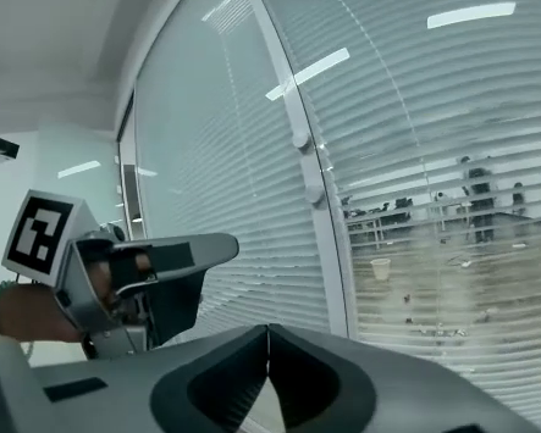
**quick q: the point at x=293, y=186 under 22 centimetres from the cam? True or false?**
False

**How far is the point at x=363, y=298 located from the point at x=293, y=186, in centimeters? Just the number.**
24.6

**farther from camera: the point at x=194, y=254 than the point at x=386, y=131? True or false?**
False

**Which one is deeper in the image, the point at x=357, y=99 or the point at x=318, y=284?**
point at x=318, y=284

